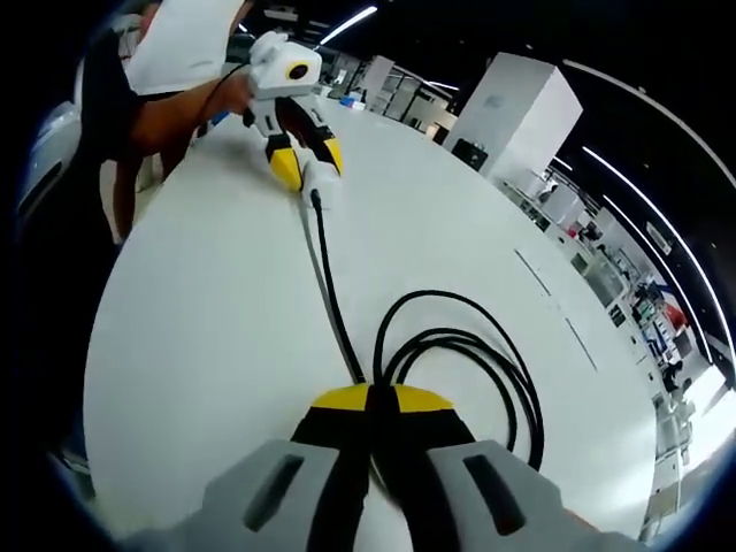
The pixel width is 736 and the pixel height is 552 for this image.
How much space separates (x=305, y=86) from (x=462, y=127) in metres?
3.475

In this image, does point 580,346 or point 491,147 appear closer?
point 580,346

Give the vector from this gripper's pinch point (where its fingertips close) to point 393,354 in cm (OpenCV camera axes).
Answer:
(-0.3, -0.6, 2.9)

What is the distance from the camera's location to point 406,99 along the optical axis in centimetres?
547.0

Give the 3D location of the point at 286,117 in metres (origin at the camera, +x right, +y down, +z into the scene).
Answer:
(-0.121, -0.209, 0.245)

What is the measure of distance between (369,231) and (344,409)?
19.4 cm

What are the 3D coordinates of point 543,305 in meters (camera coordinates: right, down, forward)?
(0.265, 0.040, 0.335)

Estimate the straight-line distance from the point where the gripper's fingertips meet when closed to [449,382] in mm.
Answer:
50

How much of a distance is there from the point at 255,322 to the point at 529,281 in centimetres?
41.9

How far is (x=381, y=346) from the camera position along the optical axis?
0.497 feet

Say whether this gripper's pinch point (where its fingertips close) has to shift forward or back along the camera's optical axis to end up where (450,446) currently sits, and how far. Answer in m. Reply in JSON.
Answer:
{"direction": "back", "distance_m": 0.068}

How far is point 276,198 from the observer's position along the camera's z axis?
0.737 feet

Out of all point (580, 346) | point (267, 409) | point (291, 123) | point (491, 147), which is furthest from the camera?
point (491, 147)

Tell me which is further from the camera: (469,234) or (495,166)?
(495,166)

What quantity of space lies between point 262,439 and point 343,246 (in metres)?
0.167

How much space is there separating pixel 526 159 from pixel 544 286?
307.6cm

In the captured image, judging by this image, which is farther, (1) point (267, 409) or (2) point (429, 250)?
(2) point (429, 250)

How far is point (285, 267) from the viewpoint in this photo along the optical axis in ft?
0.552

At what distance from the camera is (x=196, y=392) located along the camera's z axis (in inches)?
3.32

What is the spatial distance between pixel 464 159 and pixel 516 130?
0.800 m

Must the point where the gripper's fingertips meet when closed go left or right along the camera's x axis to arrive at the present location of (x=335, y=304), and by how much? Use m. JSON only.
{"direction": "left", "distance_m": 0.042}

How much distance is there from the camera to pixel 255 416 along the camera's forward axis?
0.093 metres

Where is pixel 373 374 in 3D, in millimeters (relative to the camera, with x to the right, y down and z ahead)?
(-5, 56, 139)

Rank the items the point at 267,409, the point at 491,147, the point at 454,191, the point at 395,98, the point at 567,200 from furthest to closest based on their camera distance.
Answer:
the point at 395,98 > the point at 491,147 > the point at 567,200 > the point at 454,191 > the point at 267,409

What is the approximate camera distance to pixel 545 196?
2120 millimetres

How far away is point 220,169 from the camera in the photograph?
22.1 cm

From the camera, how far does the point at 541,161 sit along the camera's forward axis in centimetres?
257.4
